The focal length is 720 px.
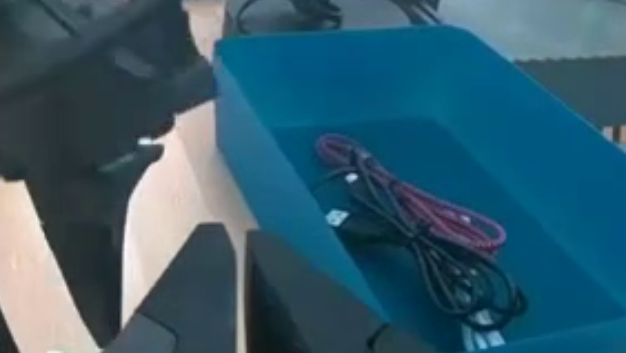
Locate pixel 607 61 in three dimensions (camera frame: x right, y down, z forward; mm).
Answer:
(1077, -435, 2893)

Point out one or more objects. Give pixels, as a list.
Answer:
- red cord (433, 216)

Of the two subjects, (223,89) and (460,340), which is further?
(223,89)

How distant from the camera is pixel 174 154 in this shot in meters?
0.453

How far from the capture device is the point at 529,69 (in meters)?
2.741

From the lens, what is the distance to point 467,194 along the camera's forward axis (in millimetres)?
474

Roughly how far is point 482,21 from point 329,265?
9.518ft

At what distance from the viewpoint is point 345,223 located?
41.2 cm

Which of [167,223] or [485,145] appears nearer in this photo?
[167,223]

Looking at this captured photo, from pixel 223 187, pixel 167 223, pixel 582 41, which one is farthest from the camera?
pixel 582 41

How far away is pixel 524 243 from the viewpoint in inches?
17.50

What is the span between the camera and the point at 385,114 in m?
0.529

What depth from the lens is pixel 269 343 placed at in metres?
0.084

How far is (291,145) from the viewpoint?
0.483 metres

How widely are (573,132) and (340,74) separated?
147 millimetres

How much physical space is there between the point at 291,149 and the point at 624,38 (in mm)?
2952

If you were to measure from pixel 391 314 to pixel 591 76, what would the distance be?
2.614m

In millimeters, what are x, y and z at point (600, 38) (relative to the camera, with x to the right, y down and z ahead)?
(1120, -551, 3072)
